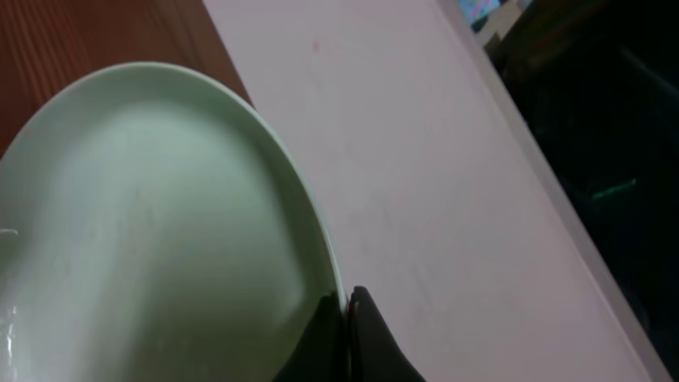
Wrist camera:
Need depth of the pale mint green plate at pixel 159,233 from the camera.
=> 13.5 cm
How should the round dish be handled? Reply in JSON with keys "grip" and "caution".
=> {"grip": "pinch it gently by the rim", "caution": "it may be breakable, so avoid squeezing hard or dropping it"}
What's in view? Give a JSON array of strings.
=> ["pale green plate", "black gripper fingertips", "white surface", "brown wood-look surface", "dark background area"]
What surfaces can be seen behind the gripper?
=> A plain white surface and brown wood-look surface
